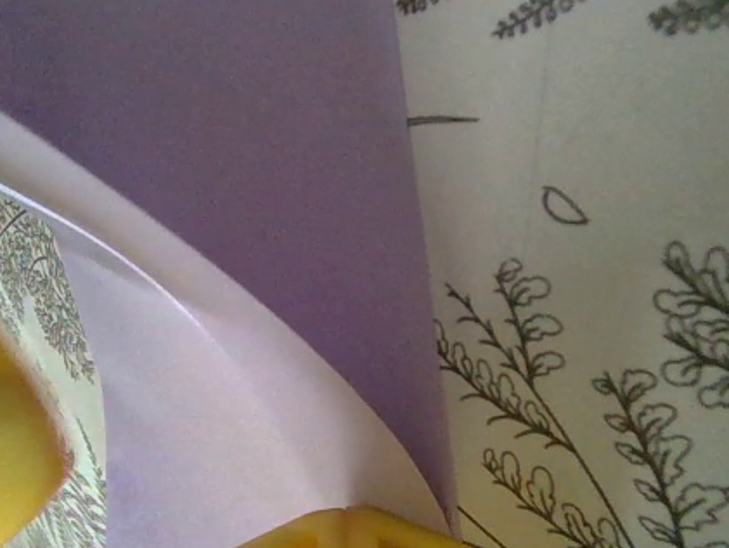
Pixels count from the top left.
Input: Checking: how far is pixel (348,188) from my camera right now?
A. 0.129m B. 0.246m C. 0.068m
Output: C.
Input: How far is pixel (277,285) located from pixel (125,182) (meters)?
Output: 0.019m
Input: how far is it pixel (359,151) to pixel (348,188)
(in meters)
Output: 0.004m
